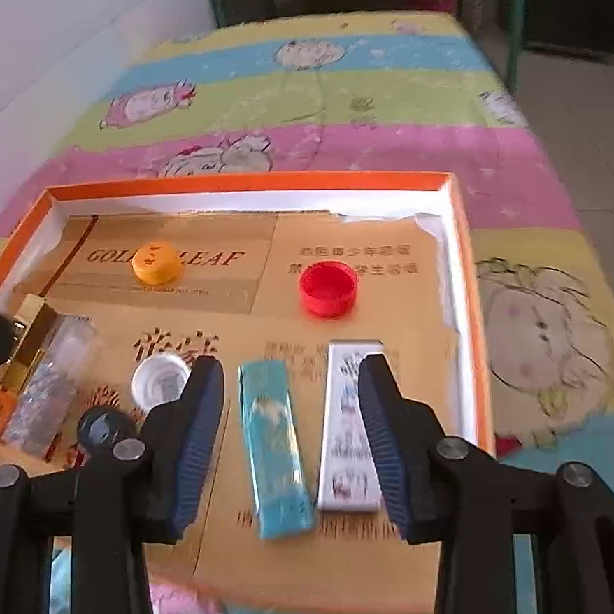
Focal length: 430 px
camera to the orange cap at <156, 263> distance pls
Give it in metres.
0.246

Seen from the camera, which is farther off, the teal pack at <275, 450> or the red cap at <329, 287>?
red cap

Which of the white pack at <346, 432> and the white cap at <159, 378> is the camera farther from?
white cap

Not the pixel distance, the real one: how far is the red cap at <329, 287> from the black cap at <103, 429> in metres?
0.134

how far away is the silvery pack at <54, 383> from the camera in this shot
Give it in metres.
0.189

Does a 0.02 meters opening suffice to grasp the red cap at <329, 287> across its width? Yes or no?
no

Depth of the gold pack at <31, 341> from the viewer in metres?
0.216

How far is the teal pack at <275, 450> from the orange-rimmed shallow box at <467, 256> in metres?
0.126

